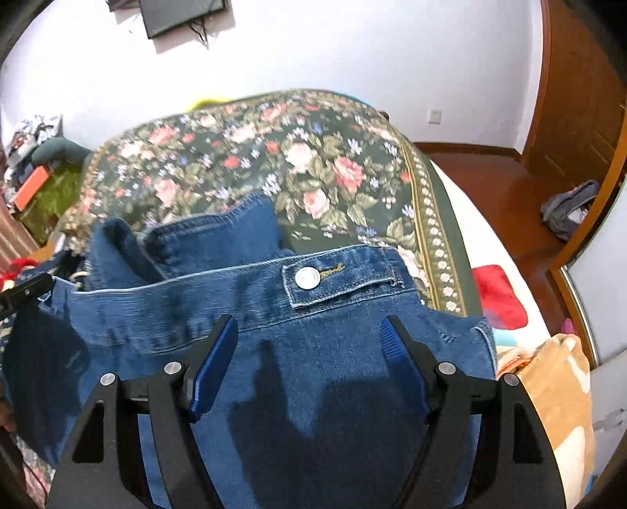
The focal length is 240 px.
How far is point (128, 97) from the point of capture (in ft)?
2.607

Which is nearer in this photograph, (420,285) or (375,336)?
(375,336)

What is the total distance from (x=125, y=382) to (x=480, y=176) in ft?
5.364

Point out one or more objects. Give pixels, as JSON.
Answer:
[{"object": "wooden door", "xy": [580, 98]}, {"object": "tan blanket", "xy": [557, 399]}]

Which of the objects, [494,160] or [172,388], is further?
[494,160]

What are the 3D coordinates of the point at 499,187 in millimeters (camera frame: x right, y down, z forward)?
(1152, -430, 1050)

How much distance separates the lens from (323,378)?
0.137 meters

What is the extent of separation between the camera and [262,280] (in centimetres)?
15.8

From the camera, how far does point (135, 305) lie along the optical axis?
0.122 metres

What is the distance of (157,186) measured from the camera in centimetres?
35.4

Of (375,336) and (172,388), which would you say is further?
(375,336)

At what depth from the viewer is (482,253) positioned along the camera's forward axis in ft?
0.837

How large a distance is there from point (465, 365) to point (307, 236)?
0.581 feet

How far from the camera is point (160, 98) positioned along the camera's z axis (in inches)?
34.19

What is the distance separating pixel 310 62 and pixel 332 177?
99.8cm

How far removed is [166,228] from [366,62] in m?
1.250

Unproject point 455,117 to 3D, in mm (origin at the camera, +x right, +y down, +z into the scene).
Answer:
(931, -881, 1091)

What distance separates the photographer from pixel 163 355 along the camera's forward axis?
13.1 cm
